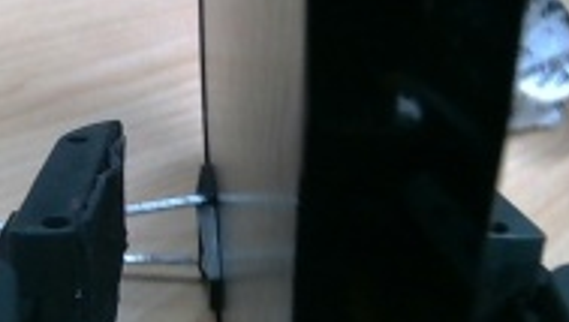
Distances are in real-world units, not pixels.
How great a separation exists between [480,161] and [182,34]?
0.27 meters

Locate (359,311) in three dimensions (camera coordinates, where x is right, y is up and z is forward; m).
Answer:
(0.006, -0.013, 0.059)

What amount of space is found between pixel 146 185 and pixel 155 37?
0.345 ft

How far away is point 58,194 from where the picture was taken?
80mm

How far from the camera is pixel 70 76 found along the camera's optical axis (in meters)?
0.26

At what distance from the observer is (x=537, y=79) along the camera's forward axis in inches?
12.00

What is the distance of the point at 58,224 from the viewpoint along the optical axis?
75mm

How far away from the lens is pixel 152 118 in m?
0.25

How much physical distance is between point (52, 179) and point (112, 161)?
1.1 centimetres

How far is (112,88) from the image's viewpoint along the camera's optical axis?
26.2 cm

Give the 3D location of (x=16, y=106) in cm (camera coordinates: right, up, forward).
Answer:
(-10.2, 2.1, 23.7)

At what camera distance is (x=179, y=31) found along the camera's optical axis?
312mm

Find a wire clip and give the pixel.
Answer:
(173, 230)

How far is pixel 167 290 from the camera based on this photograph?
0.19 metres

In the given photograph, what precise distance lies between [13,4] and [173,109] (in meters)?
0.11
